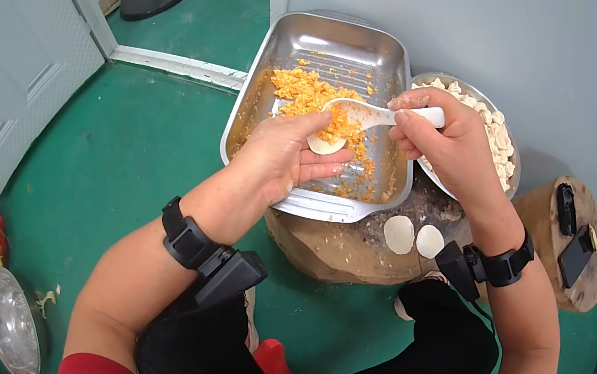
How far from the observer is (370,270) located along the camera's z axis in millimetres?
346

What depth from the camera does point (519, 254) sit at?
0.18 meters

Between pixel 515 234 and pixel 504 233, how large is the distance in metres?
0.01

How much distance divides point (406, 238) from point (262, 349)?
48.1 centimetres

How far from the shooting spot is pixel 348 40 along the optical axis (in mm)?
465

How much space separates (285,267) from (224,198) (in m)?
0.55

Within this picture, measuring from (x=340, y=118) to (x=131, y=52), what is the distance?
1090mm

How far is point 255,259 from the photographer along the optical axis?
234 mm

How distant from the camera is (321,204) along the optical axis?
0.979 ft

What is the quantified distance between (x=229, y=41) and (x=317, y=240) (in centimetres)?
97.8

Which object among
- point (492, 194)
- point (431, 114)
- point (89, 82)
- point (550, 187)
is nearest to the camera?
point (492, 194)

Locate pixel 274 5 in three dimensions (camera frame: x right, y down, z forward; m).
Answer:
(-0.052, -0.386, 0.486)

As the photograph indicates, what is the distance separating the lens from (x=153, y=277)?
198mm

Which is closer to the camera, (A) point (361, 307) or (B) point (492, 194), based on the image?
(B) point (492, 194)

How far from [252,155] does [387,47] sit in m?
0.39

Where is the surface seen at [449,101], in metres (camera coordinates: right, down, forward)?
(0.124, -0.070, 0.192)

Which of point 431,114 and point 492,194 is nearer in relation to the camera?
point 492,194

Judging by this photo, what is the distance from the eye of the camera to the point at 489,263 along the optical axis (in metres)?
0.21

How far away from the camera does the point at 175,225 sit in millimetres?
210

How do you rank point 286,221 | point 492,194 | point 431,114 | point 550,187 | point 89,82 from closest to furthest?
point 492,194 → point 431,114 → point 286,221 → point 550,187 → point 89,82

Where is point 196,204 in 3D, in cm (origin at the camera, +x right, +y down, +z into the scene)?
(-8.5, 1.4, 21.5)

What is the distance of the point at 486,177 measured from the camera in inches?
7.16

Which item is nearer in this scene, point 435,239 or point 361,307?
point 435,239
